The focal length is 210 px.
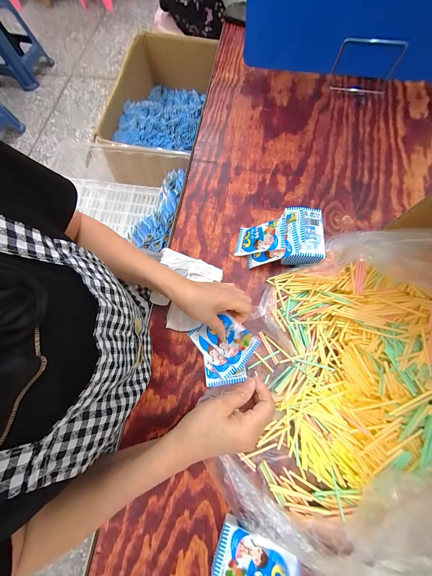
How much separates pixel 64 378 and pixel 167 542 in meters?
0.33

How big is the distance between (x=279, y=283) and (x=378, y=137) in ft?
1.53

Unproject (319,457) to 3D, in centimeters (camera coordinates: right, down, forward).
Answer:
(15.6, 25.6, 31.1)

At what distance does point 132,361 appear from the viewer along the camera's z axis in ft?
0.82

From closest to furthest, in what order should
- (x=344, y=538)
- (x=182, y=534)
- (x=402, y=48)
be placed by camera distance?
(x=344, y=538)
(x=182, y=534)
(x=402, y=48)

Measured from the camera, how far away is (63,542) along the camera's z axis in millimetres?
226

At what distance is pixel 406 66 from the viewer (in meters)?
0.55

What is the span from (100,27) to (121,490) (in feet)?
8.52

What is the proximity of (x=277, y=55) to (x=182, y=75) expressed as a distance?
0.47 meters

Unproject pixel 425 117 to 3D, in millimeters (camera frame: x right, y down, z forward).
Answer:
(533, -434, 525)

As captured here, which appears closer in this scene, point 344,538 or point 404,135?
point 344,538

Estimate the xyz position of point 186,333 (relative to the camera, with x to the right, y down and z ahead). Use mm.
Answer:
(-55, 84, 384)

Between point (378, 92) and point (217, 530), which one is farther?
point (378, 92)

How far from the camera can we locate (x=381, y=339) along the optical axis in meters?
0.31

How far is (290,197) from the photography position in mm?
464

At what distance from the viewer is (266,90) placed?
55.8 centimetres

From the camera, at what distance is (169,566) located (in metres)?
0.29

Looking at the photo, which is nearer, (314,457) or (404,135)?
(314,457)

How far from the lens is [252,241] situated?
1.341 ft

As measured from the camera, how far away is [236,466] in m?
0.31

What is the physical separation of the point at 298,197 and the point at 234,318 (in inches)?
12.46

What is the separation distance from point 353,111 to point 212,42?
2.025 feet

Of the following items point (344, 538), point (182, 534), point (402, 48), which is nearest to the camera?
point (344, 538)
